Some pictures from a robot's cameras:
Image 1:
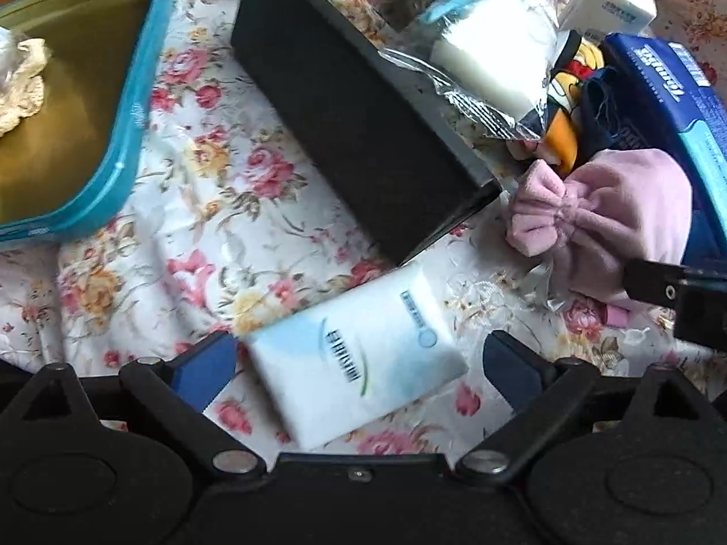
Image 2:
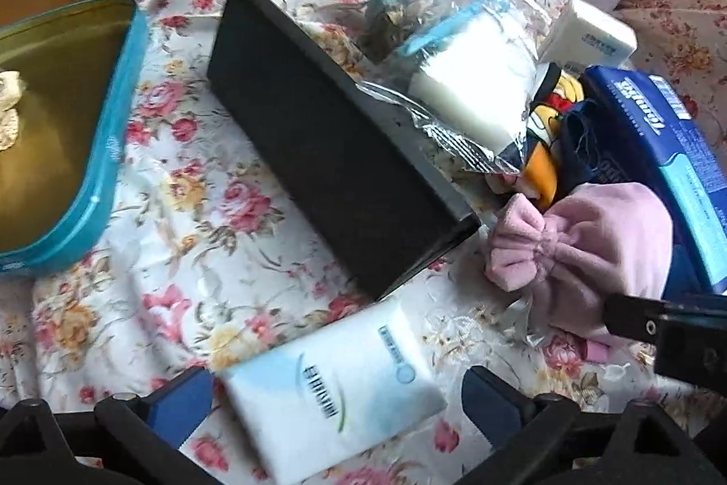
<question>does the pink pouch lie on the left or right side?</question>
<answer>right</answer>
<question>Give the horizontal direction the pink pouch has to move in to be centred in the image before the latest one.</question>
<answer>left</answer>
